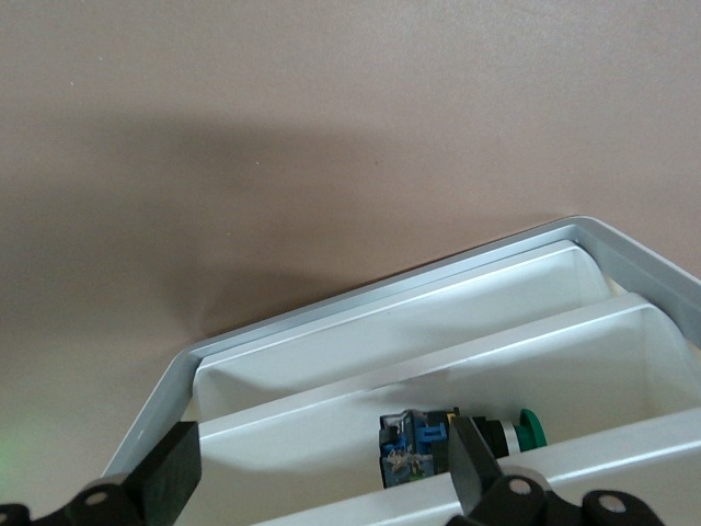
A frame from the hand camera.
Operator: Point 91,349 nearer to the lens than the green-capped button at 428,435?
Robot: no
